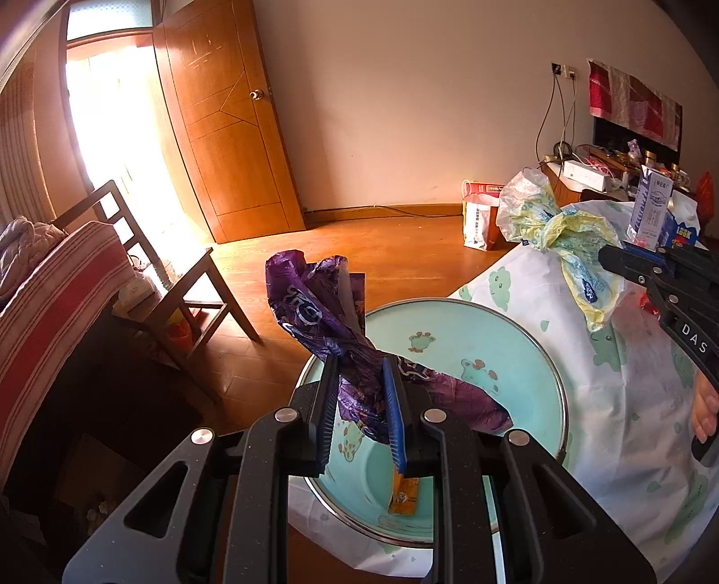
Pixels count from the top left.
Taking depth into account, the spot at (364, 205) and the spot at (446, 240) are 61.5 cm apart.
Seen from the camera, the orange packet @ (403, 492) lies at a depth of 30.3 cm.
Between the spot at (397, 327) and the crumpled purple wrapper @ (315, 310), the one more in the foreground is the crumpled purple wrapper @ (315, 310).
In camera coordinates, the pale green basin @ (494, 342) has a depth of 25.5 cm.
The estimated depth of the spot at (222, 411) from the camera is 88.7 cm.
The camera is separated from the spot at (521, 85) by 102.9 cm.
